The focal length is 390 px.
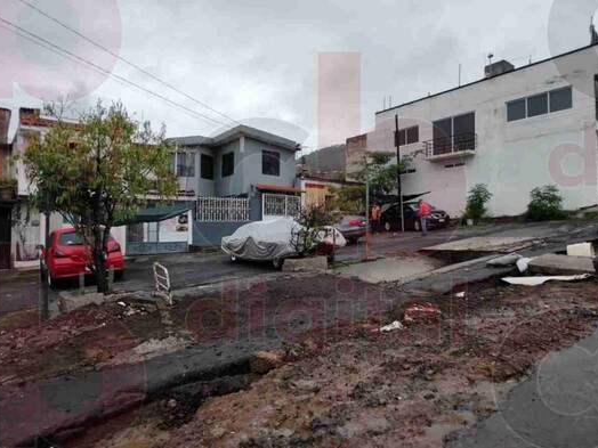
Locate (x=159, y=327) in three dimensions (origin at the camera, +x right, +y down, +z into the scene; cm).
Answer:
(-178, 133, 517)

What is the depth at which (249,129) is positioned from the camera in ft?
66.7

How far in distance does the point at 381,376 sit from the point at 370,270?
17.3 feet

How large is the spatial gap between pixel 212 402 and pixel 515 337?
2.95 meters

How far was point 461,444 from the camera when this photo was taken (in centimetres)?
223

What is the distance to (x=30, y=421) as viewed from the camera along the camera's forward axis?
2999 mm

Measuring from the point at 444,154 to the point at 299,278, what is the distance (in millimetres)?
17087

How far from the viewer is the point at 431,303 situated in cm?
558

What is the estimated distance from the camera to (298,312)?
5.64 meters

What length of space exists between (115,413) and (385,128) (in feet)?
84.0

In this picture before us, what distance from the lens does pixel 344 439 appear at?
7.85 feet

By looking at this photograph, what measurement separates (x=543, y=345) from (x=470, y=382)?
3.77 ft

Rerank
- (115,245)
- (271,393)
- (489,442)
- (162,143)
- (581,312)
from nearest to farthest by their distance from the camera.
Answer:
(489,442) → (271,393) → (581,312) → (162,143) → (115,245)

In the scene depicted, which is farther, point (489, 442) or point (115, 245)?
point (115, 245)

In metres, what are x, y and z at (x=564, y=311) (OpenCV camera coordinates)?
(3.24, 1.07, 4.52)

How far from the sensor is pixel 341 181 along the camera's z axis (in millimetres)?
24113

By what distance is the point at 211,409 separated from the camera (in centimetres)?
302

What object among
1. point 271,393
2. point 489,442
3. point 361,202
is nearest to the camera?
point 489,442

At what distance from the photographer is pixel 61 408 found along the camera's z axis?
3.15 m

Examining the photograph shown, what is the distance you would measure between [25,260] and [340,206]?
1219 cm

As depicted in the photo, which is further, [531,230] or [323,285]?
[531,230]

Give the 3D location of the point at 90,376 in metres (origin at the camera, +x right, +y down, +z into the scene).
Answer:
(-1.89, 1.40, 3.73)

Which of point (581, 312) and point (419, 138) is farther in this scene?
point (419, 138)
